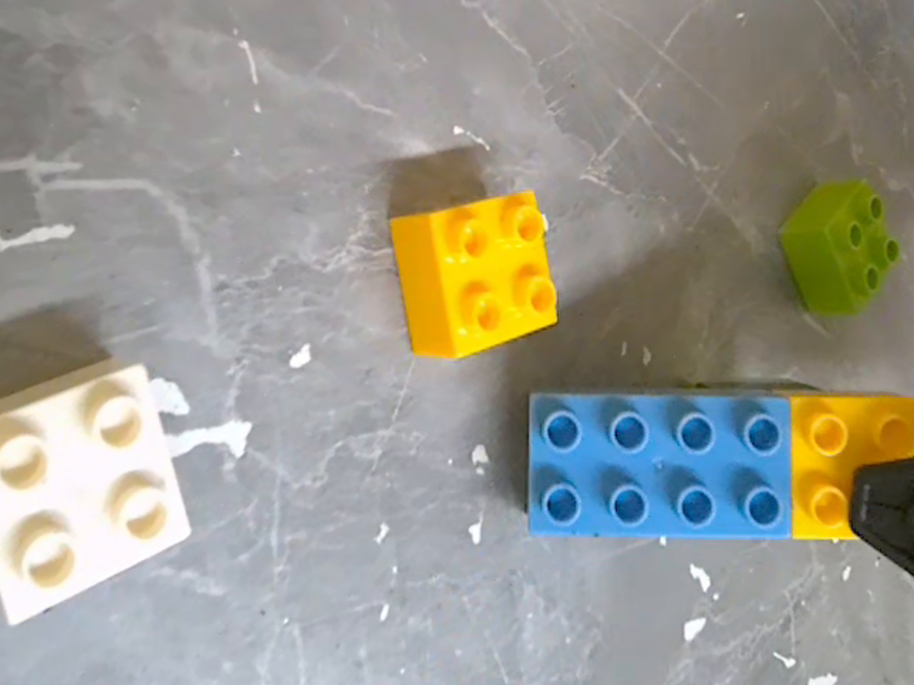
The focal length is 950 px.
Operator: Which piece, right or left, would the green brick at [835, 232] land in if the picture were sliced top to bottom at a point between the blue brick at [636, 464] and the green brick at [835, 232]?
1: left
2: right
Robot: 2
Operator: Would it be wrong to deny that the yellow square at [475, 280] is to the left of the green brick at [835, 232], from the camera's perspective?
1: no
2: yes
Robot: 2
